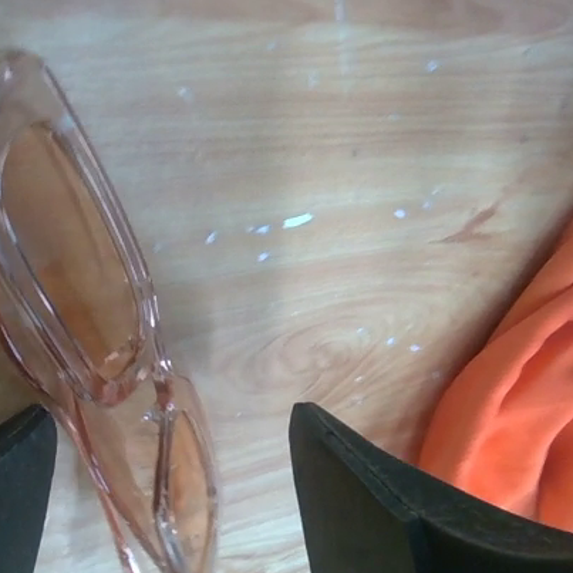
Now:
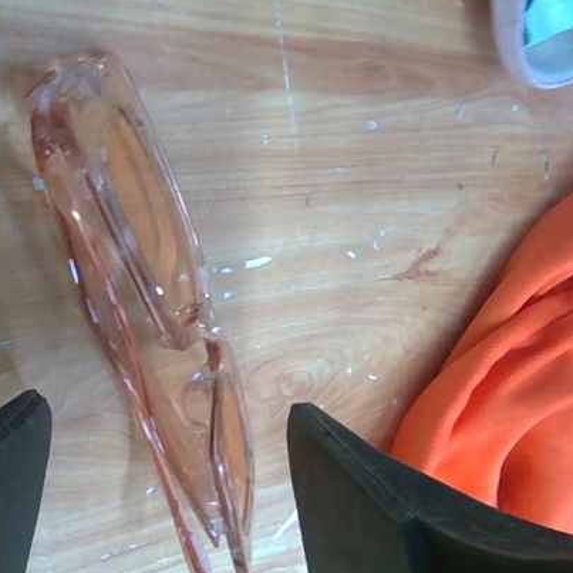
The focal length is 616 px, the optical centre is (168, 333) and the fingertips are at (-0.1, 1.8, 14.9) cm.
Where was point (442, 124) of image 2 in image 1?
[510, 66]
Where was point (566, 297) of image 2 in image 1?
out of view
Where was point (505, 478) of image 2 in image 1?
[551, 460]
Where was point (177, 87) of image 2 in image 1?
[212, 16]
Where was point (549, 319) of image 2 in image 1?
out of view
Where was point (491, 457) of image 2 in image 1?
[539, 436]
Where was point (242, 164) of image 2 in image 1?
[284, 108]
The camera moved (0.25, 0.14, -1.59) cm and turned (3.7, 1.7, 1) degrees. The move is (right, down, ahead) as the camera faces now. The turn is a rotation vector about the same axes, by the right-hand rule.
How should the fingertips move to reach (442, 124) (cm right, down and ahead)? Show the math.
In image 1: (510, 66)
Lens distortion: small
Corrected for the turn = (510, 66) rotated by (-3.7, -1.7, -1) degrees = (474, 110)
Parallax in x = 474 - 442 = 32 px
Pixels from centre = 474 - 168 = 306 px
Depth = (focal length × move right - pixels from centre × move ahead) / parallax = (616 × 0.25 - 306 × (-1.59)) / 32 = (154 - (-486.54)) / 32 = 640.54 / 32 = 20.0 cm
Right of the camera = (x - centre x) × depth / focal length = (442 - 168) × 20.0 / 616 = 8.9 cm
Down from the camera = (y - centre y) × depth / focal length = (124 - 333) × 20.0 / 616 = -6.8 cm
From the fingertips = (right, down, depth) - fingertips = (8.9, -6.8, 20.0) - (-0.1, 1.8, 14.9) = (9.0, -8.6, 5.1) cm
If I closed now, would that point be between the fingertips? no
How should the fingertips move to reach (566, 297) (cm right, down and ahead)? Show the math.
In image 1: out of view, so can't triangulate
Estimated depth ≈ 23.3 cm
Right of the camera ≈ 15.2 cm
Down from the camera ≈ -1.3 cm
From the fingertips = (right, down, depth) - fingertips = (15.2, -1.3, 23.3) - (-0.1, 1.8, 14.9) = (15.3, -3.1, 8.4) cm
If I closed now, would that point be between the fingertips? no
